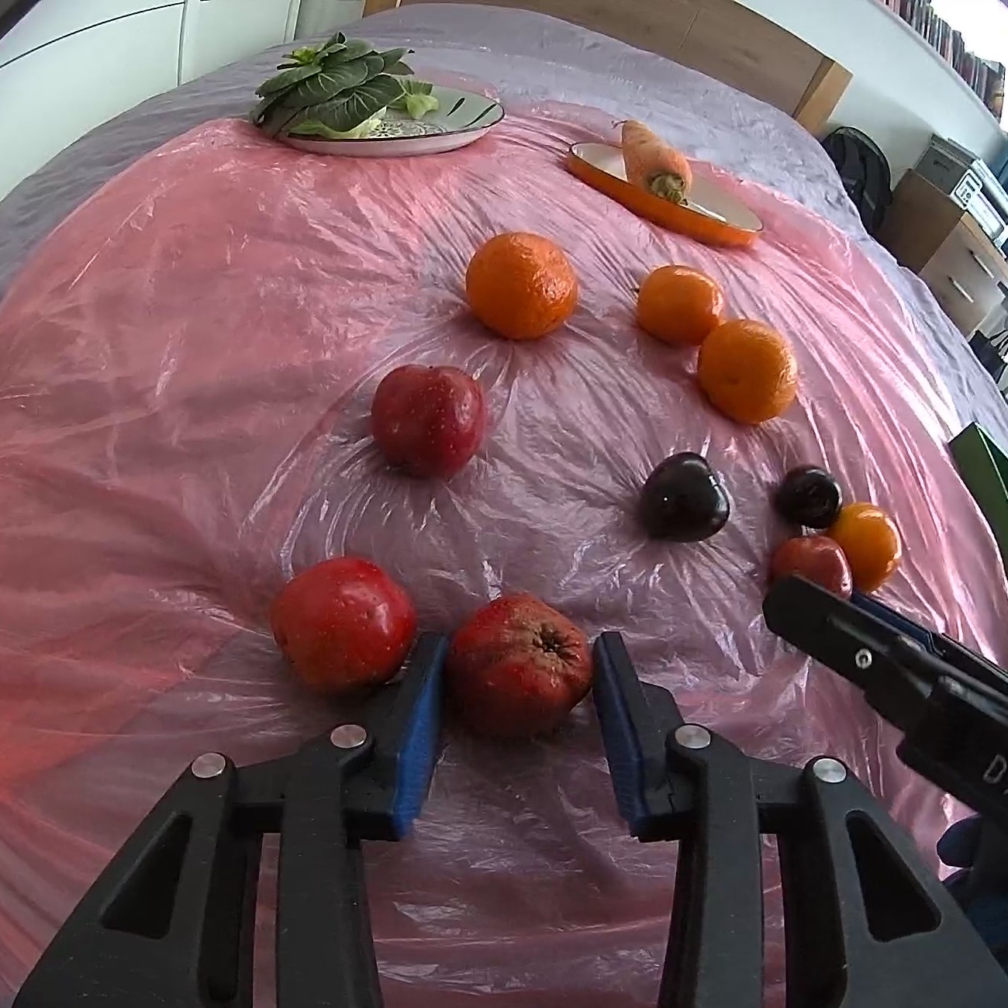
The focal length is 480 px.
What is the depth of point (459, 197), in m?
0.210
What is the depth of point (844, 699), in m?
0.124
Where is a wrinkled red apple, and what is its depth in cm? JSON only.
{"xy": [518, 664], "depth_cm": 9.6}
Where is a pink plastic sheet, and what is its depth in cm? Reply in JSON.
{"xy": [165, 372], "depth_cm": 11.6}
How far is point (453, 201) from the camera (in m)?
0.205
